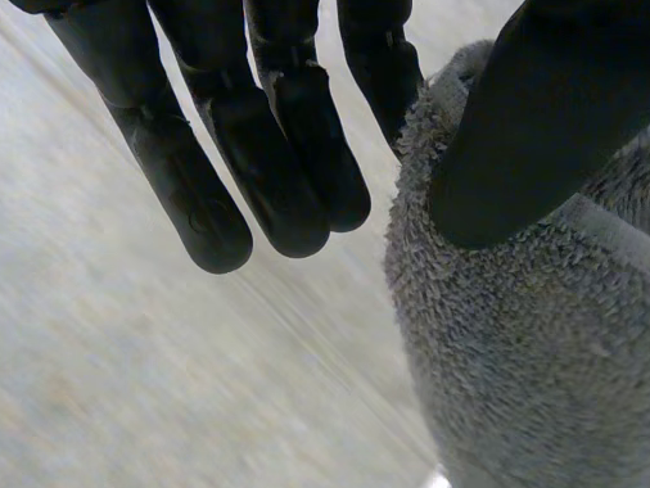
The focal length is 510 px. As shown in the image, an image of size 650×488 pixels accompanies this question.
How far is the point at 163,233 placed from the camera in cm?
65.3

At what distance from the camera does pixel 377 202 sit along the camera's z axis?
2.377ft

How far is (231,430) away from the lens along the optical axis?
0.61 meters

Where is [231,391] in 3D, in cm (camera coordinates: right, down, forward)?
(-11.4, 18.1, 62.1)

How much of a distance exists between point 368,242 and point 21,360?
0.44 m

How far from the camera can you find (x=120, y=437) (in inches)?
23.01

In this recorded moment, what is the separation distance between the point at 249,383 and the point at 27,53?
0.51 m

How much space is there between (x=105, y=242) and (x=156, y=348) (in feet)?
0.48

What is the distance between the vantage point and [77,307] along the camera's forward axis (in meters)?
0.61

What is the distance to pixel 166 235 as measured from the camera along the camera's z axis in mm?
653

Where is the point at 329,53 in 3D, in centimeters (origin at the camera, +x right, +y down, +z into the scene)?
(0.8, -28.9, 76.9)

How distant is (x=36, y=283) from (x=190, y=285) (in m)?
0.17

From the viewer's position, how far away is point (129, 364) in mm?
606

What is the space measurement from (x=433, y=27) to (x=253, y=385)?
62.5 cm

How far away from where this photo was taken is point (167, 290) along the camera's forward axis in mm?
636

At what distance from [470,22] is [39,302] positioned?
2.515 feet

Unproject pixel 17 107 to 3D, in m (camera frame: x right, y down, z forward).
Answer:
(-0.386, -0.172, 0.655)

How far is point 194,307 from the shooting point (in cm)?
63.8
